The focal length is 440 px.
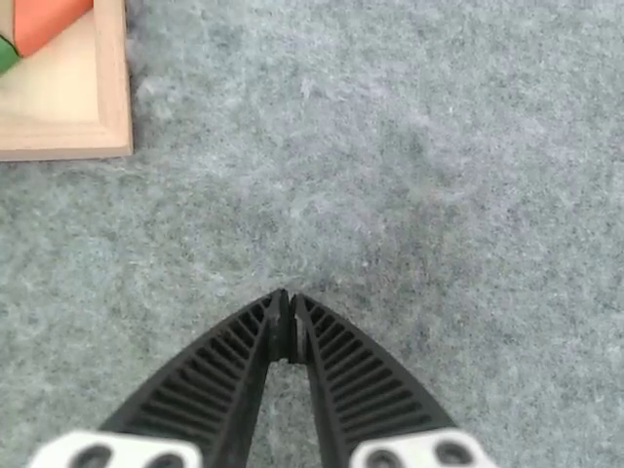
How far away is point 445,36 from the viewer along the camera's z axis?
20.3 cm

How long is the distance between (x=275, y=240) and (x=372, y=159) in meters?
0.053

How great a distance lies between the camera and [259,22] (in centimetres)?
17.9

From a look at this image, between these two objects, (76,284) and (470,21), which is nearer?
(76,284)

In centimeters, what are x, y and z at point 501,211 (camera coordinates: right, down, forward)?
(7.6, -1.0, 18.6)

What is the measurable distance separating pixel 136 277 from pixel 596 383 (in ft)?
0.585

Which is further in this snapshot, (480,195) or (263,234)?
(480,195)

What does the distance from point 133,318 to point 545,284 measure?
0.157 m

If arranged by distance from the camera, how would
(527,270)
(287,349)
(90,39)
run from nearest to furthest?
1. (287,349)
2. (90,39)
3. (527,270)

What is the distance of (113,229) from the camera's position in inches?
5.62

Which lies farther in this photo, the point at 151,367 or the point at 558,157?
the point at 558,157

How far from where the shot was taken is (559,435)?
165 millimetres

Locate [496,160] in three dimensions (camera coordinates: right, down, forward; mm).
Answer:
(76, -32, 192)

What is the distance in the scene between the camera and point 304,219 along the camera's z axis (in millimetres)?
161

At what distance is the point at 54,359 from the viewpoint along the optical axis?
0.423 feet

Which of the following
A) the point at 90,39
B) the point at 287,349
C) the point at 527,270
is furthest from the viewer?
the point at 527,270

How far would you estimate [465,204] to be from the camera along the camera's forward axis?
182 millimetres

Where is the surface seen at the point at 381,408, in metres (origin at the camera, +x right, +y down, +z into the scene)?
(0.012, 0.034, 0.087)

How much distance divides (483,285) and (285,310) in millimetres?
89

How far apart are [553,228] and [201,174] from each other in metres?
0.148

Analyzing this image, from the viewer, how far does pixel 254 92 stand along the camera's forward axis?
0.170 meters

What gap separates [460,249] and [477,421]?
64 millimetres

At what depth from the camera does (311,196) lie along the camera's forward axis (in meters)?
0.164
